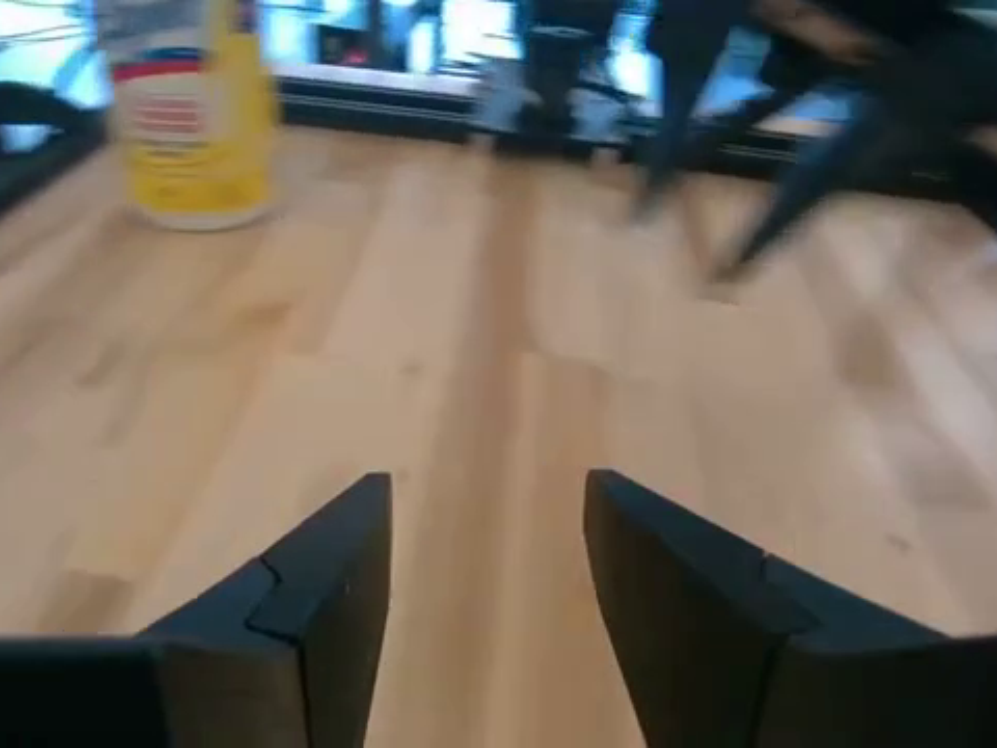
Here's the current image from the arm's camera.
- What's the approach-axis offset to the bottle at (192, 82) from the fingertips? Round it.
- approx. 33 cm
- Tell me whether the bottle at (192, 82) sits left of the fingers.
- yes
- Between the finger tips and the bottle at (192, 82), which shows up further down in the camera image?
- the finger tips
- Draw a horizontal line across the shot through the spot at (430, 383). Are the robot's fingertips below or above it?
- below
